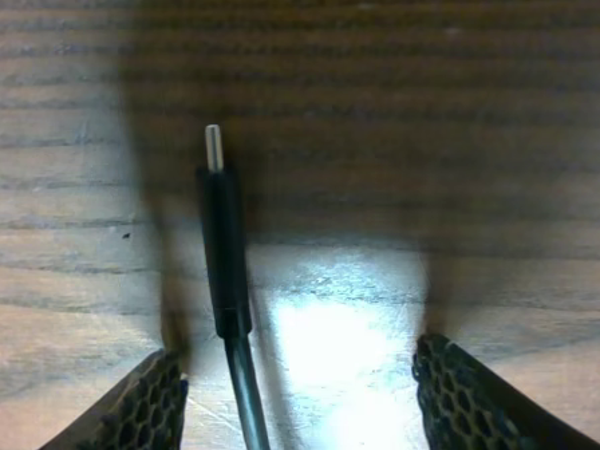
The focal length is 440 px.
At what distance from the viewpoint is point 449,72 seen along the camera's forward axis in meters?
0.068

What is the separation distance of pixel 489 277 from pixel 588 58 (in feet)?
0.135

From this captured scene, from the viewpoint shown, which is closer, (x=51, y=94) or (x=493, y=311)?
(x=51, y=94)

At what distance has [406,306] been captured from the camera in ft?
0.294

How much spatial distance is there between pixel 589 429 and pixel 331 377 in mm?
65

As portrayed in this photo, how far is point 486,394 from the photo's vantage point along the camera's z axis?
0.070 meters

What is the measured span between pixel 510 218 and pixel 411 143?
0.079ft

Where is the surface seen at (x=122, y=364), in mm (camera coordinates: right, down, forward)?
(-41, 32, 99)

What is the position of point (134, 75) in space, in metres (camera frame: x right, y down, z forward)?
(-0.027, -0.024, 0.068)

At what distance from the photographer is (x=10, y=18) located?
0.211ft

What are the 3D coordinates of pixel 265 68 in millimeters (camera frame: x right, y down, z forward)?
(-5, -24, 68)

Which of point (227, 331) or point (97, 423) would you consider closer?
point (97, 423)

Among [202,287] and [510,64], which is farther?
[202,287]

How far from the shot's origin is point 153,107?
2.79 inches

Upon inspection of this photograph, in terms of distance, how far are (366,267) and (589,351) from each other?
0.177 ft

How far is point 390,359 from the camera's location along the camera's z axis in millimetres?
97

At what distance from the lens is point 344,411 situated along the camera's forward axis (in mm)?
105

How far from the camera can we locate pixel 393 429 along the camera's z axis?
0.108m

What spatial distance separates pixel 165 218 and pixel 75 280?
2.5cm

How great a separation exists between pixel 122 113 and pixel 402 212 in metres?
0.051

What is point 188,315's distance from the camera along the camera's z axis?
0.301ft
